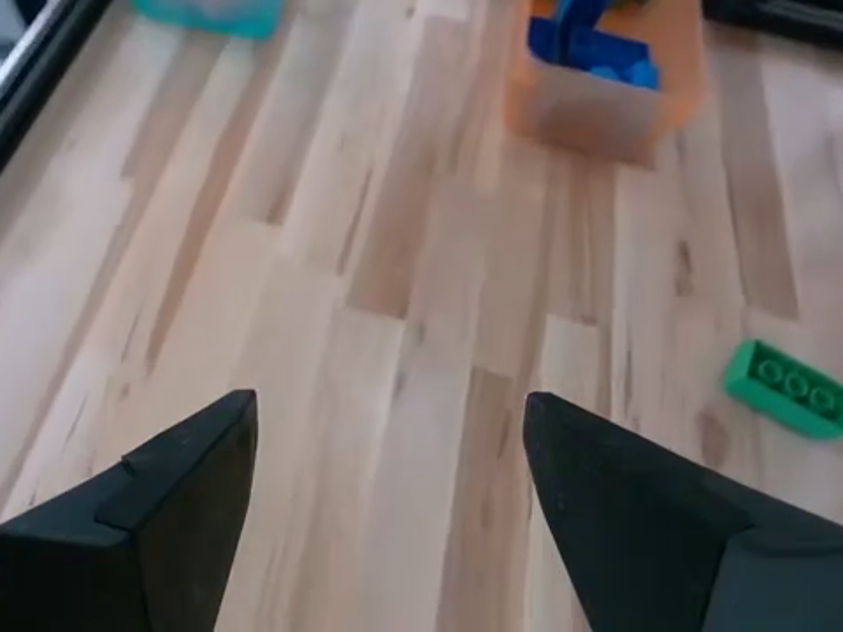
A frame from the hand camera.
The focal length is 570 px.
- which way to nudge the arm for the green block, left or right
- right
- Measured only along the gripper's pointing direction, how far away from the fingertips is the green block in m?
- 0.21 m
